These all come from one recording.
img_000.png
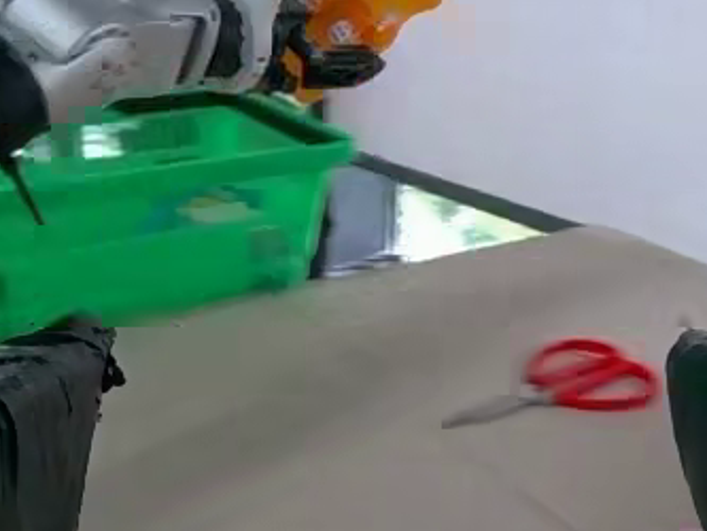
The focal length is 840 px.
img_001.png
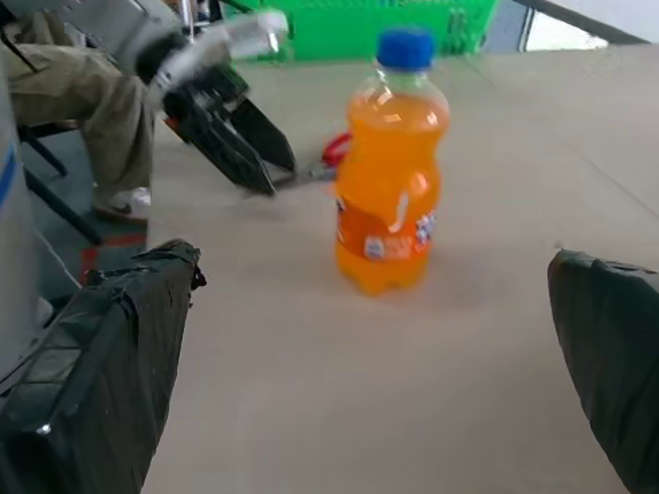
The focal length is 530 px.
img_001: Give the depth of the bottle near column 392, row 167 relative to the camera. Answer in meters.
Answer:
0.293
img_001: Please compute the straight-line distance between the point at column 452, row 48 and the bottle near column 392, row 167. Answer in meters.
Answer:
0.471
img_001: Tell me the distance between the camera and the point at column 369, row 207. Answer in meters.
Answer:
0.303
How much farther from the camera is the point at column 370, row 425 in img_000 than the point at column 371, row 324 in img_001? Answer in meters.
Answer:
0.214
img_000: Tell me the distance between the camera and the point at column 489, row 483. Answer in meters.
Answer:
0.467
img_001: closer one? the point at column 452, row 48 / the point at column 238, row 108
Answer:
point at column 238, row 108
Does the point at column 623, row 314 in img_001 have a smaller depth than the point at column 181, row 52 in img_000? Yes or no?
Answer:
Yes.
